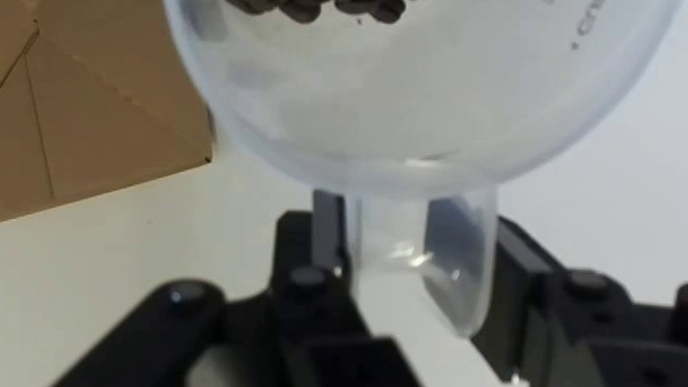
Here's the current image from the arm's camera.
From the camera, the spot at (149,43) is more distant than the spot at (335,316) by 3.7 feet.
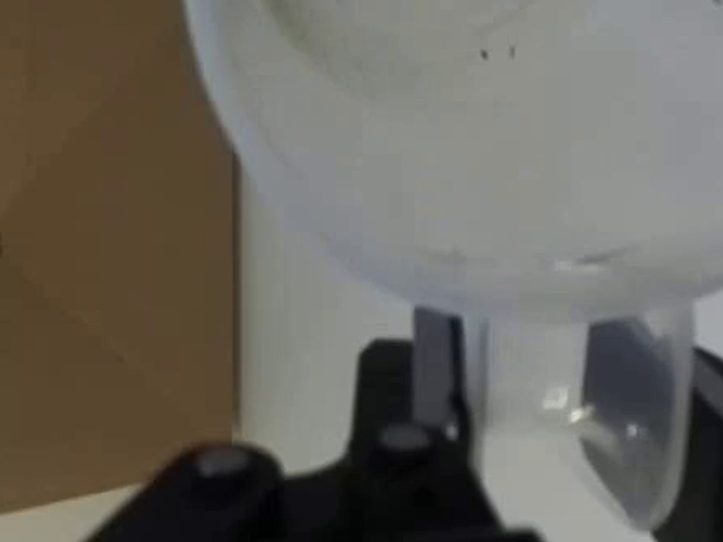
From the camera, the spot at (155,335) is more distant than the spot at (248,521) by 3.9 feet.
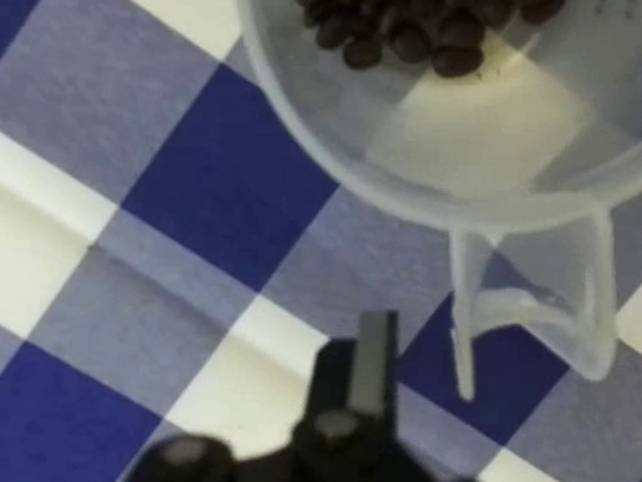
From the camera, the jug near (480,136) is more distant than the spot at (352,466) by 0.3 feet.
